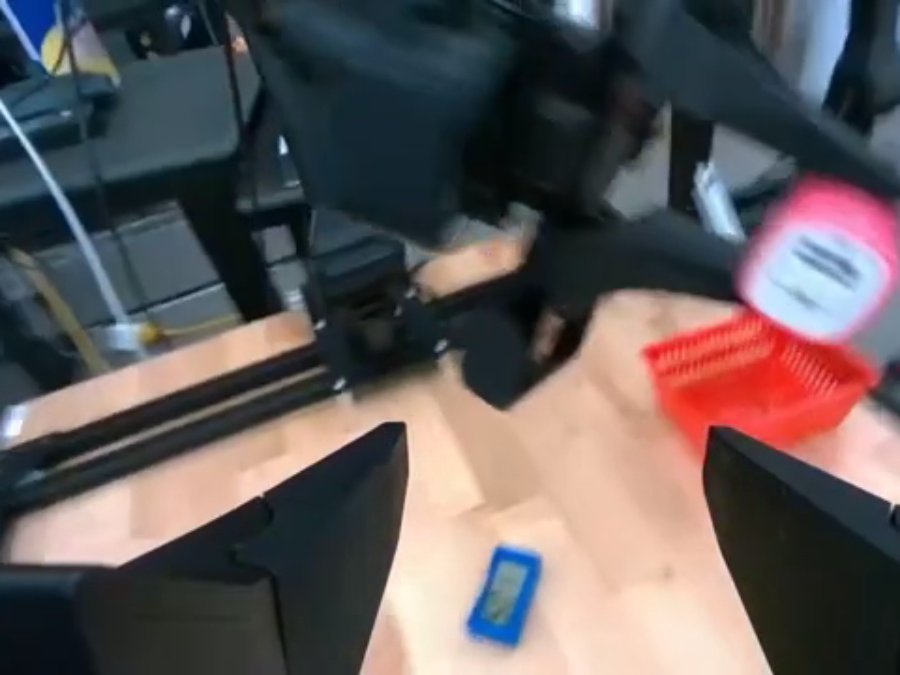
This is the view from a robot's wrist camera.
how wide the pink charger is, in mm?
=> 31mm
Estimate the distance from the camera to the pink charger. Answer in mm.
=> 137mm
